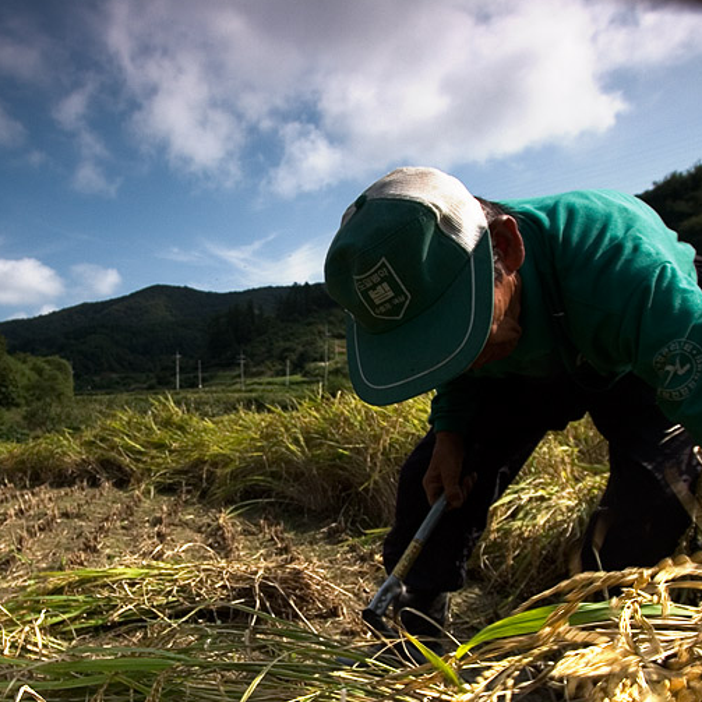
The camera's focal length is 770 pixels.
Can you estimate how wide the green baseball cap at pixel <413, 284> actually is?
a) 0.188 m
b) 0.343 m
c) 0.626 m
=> a
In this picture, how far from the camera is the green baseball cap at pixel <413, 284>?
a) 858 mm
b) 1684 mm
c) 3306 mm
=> a
